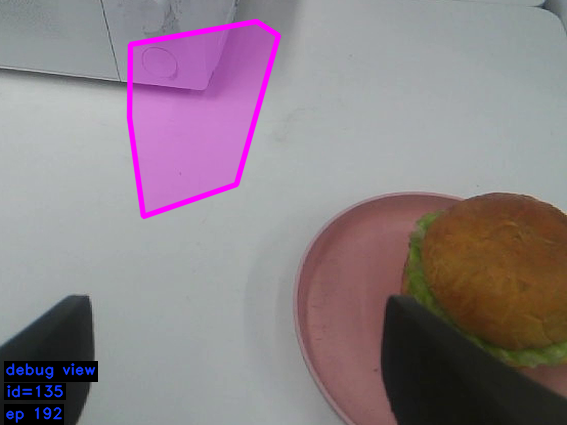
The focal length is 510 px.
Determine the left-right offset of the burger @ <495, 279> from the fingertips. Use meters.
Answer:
0.131 to the right
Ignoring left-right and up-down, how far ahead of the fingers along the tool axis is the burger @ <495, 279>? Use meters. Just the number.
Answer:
0.122
